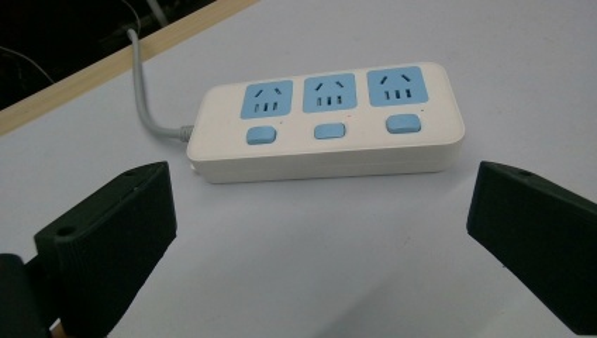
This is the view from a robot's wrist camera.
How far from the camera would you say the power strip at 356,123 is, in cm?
~18.2 cm

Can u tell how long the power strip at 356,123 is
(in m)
~0.165 m

